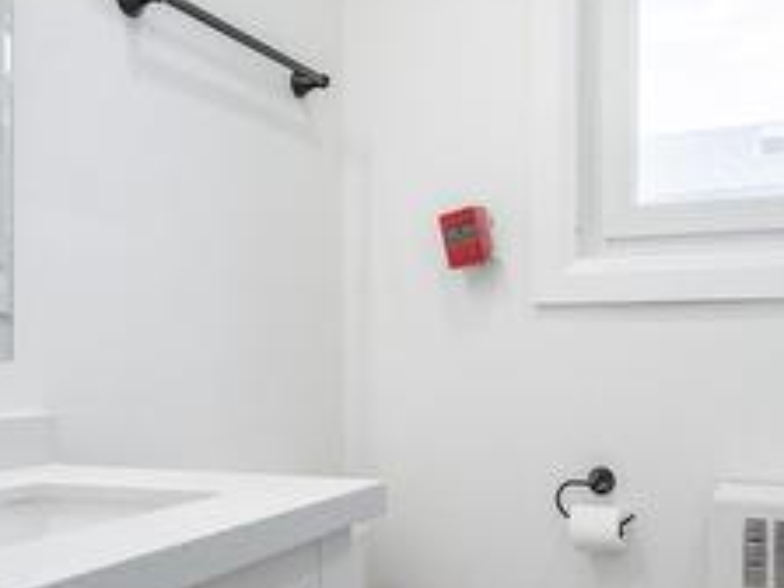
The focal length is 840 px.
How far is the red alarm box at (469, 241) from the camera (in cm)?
179.9
